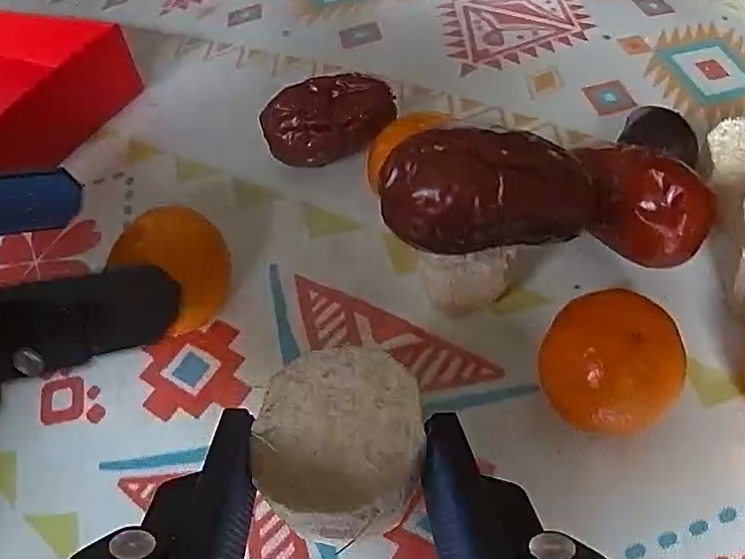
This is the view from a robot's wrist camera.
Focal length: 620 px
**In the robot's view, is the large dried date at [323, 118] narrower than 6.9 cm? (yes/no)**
yes

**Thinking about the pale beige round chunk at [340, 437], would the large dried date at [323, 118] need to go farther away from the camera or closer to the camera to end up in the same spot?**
closer

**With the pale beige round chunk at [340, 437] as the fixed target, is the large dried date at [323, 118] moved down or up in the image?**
down

